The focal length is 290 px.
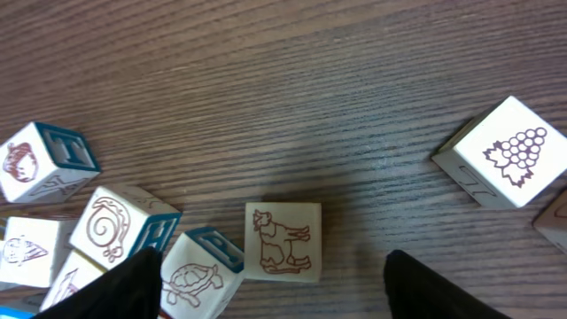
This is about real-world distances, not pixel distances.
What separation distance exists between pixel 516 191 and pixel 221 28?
16.3 cm

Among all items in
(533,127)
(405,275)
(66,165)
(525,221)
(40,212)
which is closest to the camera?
(405,275)

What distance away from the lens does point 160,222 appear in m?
0.138

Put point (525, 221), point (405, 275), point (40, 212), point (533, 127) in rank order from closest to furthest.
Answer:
point (405, 275) → point (533, 127) → point (525, 221) → point (40, 212)

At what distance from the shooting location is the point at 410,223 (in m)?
0.134

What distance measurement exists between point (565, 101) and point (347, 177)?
0.338 feet

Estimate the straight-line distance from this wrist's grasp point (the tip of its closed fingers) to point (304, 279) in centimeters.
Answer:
2.2

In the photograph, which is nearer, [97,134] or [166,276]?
[166,276]

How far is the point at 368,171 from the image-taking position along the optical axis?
0.141 m

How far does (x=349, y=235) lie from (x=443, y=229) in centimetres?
4.2

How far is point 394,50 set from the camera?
0.147m

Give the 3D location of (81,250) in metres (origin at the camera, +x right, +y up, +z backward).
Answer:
(-0.090, -0.042, -0.129)

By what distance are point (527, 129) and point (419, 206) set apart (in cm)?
5.1

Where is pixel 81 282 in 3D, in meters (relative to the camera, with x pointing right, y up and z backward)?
(-0.088, -0.055, -0.126)

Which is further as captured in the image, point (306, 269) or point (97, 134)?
point (97, 134)

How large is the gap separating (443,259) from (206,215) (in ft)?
0.382

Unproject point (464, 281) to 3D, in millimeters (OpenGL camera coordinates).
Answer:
(81, -55, -126)

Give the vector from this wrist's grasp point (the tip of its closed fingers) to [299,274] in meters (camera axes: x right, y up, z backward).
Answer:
(0.007, -0.010, -0.016)

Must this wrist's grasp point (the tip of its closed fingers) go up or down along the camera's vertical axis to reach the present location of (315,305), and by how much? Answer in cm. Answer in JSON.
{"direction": "down", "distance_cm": 3.5}

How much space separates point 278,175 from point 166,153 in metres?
0.066

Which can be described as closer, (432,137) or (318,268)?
(318,268)

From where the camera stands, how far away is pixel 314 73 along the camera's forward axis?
0.503 ft

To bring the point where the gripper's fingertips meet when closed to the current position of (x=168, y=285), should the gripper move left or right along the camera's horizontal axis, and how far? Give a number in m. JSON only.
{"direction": "left", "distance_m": 0.047}

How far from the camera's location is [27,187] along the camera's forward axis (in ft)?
0.467

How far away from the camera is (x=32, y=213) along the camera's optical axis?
173 millimetres

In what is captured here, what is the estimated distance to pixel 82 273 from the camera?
0.127 metres

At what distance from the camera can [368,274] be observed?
0.440 feet
